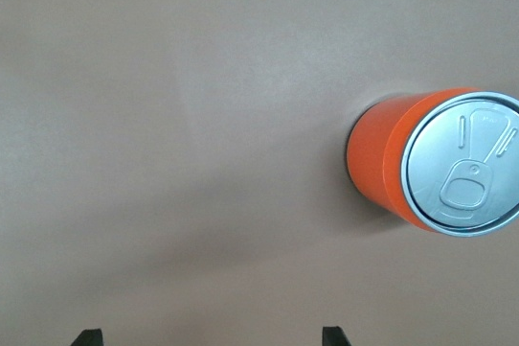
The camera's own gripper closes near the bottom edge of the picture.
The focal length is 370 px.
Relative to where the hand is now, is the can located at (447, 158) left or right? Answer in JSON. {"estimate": "right"}
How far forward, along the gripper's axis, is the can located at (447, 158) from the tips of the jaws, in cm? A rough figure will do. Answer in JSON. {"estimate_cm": 26}
